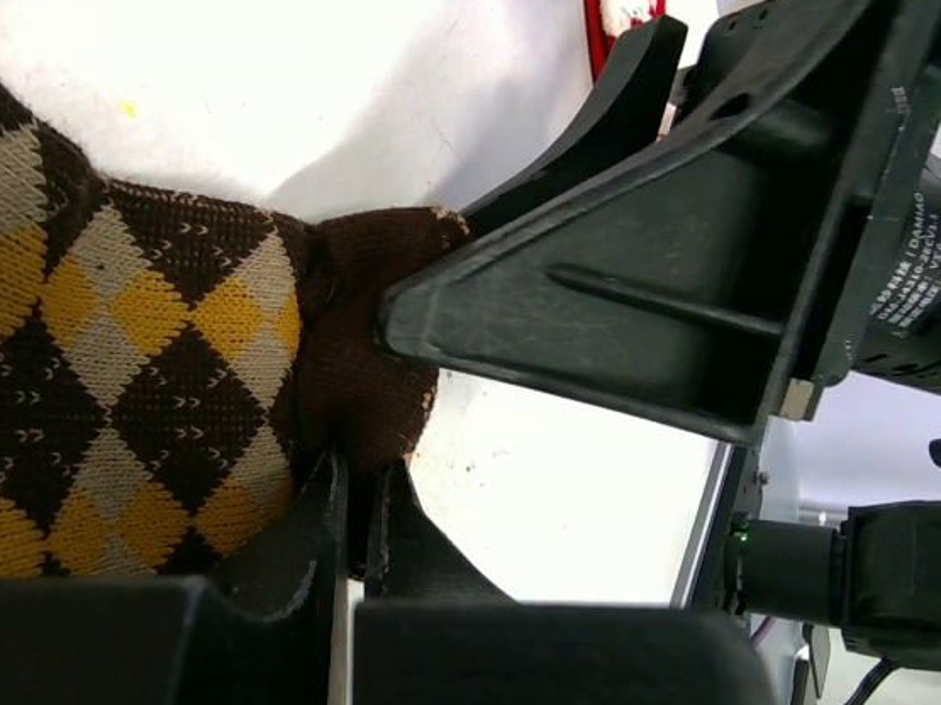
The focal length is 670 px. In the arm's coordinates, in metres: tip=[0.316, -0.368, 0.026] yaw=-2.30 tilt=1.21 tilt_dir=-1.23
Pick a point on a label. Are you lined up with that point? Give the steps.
Label: pixel (919, 233)
Going straight down, the gripper lands at: (315, 465)
Error right in the picture ≈ 0.081 m
Error up in the picture ≈ 0.056 m
Picture right, in the arm's axes = (cos(yaw), sin(yaw)) = (cos(-2.30), sin(-2.30)) = (-0.666, -0.746)
Picture up, in the arm's axes = (-sin(yaw), cos(yaw)) = (0.746, -0.666)
Move = error right · picture right + error up · picture up = 0.081 · (-0.666, -0.746) + 0.056 · (0.746, -0.666) = (-0.012, -0.098) m
Goal = tip + move = (0.316, -0.368) + (-0.012, -0.098) = (0.304, -0.466) m
Distance to move = √((-0.012)² + (-0.098)²) = 0.099 m
Lined up (within 0.02 m)? 0.099 ≥ 0.02, so no
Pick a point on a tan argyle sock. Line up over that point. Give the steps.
Tan argyle sock: pixel (111, 351)
Going straight down, the gripper lands at: (315, 465)
Error right in the picture ≈ -0.062 m
Error up in the picture ≈ 0.018 m
Picture right, in the arm's axes = (cos(yaw), sin(yaw)) = (cos(-2.30), sin(-2.30)) = (-0.666, -0.746)
Picture up, in the arm's axes = (-sin(yaw), cos(yaw)) = (0.746, -0.666)
Move = error right · picture right + error up · picture up = -0.062 · (-0.666, -0.746) + 0.018 · (0.746, -0.666) = (0.055, 0.034) m
Goal = tip + move = (0.316, -0.368) + (0.055, 0.034) = (0.371, -0.334) m
Distance to move = √(0.055² + 0.034²) = 0.065 m
Lined up before moving (within 0.02 m)? 0.065 ≥ 0.02, so no
